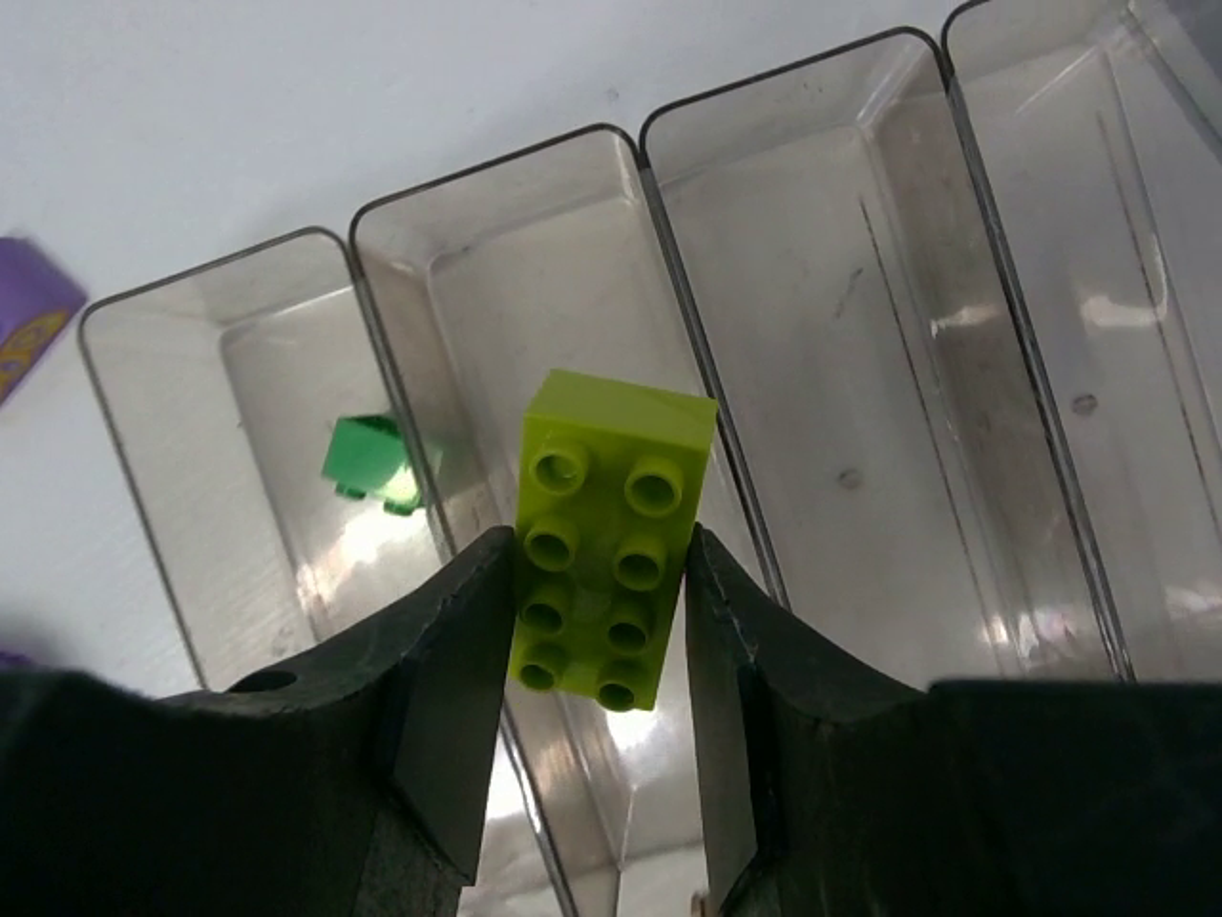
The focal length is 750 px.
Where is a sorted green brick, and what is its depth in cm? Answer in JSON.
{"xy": [373, 463], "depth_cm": 22.3}
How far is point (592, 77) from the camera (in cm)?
24.6
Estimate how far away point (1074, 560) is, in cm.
19.9
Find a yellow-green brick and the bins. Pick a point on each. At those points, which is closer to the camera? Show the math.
Yellow-green brick: at (608, 541), depth ≈ 13.4 cm
Bins: at (860, 344), depth ≈ 24.8 cm
Depths: 13.4 < 24.8
Closer to the camera: yellow-green brick
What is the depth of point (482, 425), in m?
0.26
